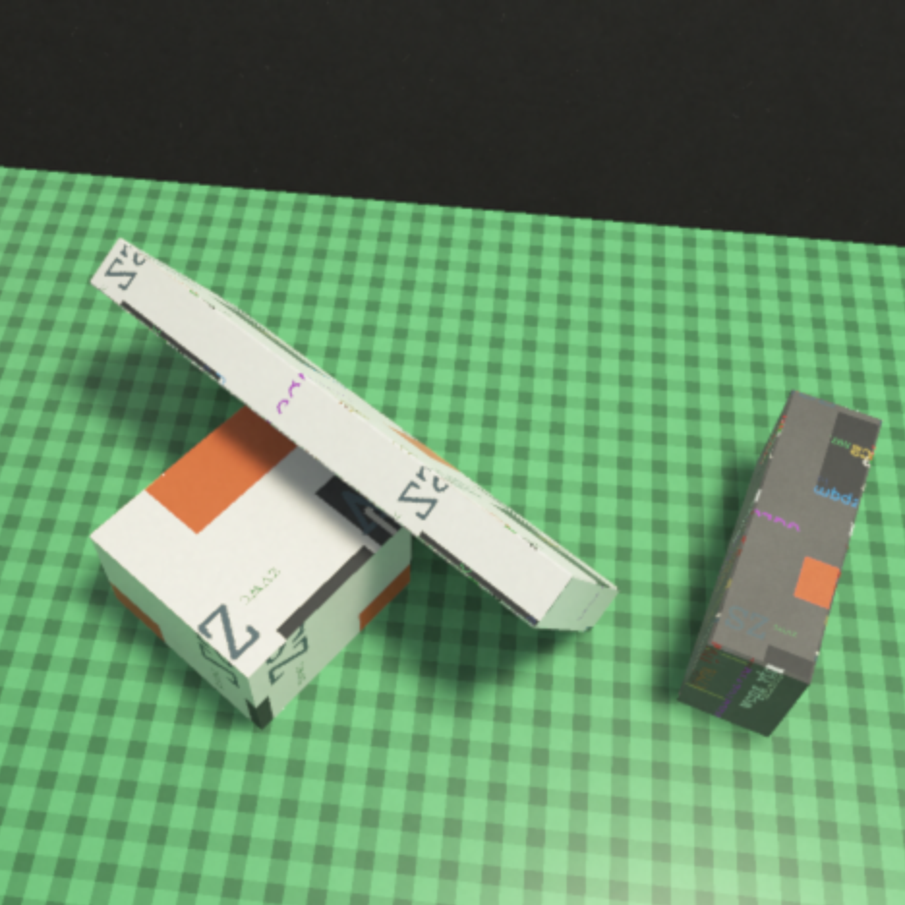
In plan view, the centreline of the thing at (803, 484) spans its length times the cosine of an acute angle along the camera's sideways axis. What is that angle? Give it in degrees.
67
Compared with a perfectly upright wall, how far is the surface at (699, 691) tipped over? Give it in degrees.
0
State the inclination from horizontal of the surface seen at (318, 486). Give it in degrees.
0
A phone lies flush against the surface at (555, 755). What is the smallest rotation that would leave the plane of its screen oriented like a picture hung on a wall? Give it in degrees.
90
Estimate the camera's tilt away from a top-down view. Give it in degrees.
34
